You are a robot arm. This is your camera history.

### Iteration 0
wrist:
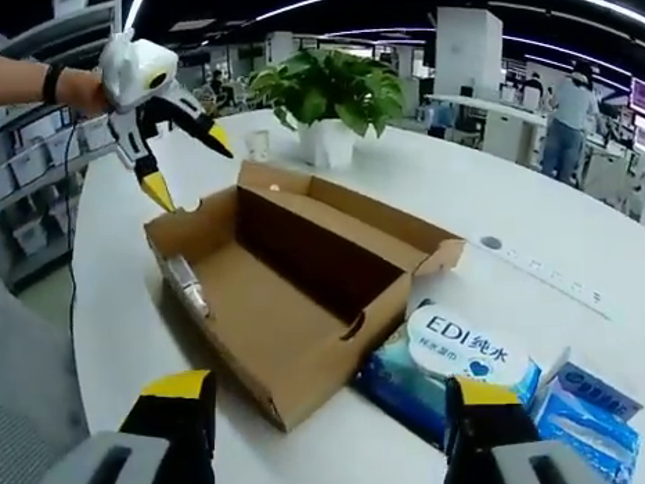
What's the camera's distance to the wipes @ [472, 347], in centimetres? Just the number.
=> 19.5
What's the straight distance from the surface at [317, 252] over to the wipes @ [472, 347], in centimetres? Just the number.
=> 19.1
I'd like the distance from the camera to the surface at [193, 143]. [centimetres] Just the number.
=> 106.8
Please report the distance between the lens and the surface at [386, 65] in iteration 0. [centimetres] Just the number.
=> 58.5

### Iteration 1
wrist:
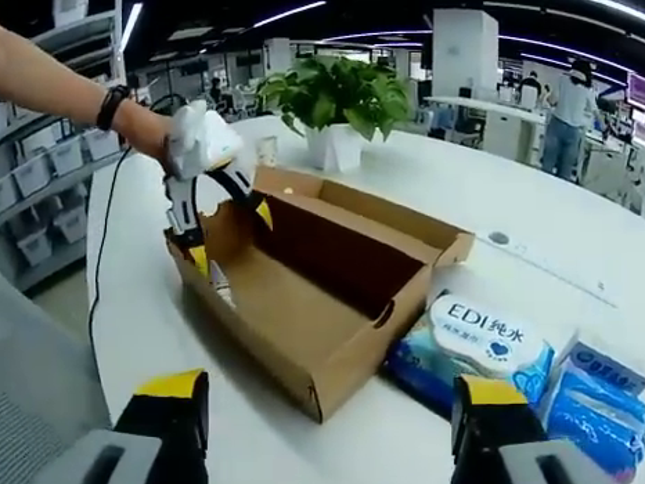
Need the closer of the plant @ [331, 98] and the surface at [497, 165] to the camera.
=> plant @ [331, 98]
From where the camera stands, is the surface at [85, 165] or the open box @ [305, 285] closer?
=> open box @ [305, 285]
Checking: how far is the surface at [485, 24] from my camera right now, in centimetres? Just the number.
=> 337.1
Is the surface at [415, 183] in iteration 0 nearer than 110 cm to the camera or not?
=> Yes

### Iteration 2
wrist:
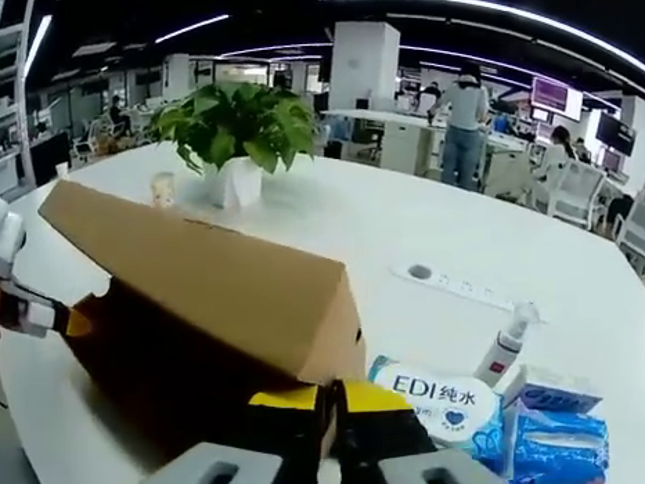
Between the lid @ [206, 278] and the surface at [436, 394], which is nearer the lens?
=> lid @ [206, 278]

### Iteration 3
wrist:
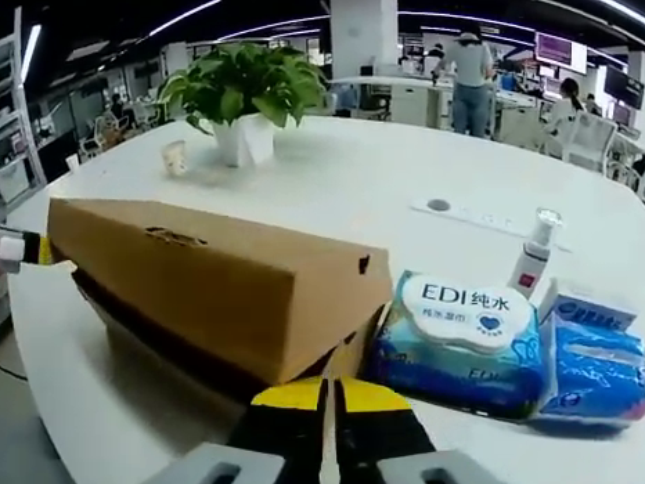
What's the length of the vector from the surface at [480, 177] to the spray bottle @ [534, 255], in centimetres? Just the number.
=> 41.2
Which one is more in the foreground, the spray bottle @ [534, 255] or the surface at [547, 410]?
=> surface at [547, 410]
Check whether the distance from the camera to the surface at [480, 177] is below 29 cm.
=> No
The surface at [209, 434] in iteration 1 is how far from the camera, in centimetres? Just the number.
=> 20.5
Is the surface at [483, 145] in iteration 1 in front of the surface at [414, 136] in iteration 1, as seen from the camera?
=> No
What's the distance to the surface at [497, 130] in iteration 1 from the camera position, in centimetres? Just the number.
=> 249.3
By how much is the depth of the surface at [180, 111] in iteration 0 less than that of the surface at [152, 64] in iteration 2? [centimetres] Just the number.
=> 454.9
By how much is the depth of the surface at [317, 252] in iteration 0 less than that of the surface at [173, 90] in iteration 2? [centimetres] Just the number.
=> 499.1
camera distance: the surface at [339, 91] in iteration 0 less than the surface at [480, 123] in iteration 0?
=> Yes
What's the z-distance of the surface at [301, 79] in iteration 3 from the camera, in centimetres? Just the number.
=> 58.0
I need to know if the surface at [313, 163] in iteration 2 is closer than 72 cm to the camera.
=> No
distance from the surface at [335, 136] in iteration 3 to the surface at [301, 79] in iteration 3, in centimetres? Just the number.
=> 30.0
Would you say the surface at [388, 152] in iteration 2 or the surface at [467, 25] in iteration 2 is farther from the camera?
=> surface at [467, 25] in iteration 2
